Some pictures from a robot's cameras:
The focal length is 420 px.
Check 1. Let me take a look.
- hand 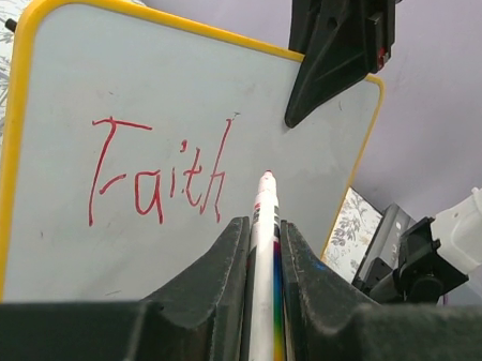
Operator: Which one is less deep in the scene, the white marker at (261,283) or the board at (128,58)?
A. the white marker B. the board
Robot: A.
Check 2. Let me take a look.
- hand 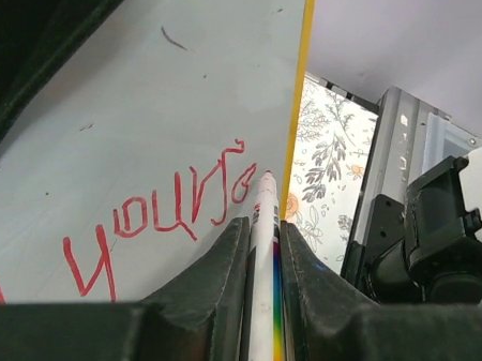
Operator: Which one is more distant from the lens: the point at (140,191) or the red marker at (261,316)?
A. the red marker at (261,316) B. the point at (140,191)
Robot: B.
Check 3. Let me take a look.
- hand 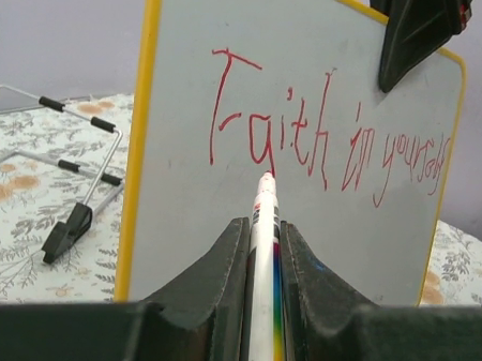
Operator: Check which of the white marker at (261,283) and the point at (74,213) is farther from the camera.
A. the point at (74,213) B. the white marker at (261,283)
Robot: A.
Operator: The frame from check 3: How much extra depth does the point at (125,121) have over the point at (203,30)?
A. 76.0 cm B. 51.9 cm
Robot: B.
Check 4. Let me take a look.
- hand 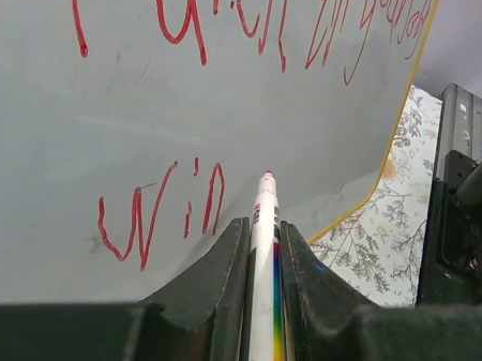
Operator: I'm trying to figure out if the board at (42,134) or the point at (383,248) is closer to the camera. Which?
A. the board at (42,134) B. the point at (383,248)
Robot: A.
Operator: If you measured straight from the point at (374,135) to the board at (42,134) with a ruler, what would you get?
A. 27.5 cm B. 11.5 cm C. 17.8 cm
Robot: A.
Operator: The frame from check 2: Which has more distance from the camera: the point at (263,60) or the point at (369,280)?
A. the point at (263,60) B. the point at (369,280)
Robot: B.
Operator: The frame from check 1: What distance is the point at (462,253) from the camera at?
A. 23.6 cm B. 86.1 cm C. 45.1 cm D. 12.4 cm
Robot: C.
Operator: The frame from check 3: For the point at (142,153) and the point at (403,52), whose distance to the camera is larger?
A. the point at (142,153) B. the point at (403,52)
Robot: B.
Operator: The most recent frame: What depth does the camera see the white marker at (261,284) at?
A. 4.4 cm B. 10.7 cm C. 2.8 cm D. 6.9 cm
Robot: B.
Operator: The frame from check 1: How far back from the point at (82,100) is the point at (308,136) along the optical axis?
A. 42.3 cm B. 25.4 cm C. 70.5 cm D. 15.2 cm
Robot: D.
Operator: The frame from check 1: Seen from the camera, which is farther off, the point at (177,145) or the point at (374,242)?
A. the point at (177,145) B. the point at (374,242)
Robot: B.
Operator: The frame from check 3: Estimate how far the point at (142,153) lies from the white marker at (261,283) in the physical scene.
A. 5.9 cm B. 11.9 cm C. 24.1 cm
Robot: B.
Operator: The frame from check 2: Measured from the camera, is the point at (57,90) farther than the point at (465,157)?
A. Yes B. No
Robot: B.
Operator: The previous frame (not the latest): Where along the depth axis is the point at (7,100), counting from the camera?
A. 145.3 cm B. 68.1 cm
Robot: B.
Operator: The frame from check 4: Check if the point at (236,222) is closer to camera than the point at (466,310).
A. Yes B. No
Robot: B.
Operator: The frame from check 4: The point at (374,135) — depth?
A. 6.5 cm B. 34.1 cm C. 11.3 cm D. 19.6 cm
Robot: B.
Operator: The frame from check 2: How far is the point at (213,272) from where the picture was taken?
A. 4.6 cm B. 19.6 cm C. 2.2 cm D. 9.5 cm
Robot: D.
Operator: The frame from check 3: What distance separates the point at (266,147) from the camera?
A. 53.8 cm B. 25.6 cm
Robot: B.
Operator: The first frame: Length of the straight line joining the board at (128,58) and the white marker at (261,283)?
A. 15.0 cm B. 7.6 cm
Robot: A.
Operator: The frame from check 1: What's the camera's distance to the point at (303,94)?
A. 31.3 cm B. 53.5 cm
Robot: A.
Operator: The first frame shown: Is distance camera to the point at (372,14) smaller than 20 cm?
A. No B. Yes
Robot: A.
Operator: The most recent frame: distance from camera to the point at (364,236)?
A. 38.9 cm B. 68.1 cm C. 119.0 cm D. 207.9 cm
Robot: A.
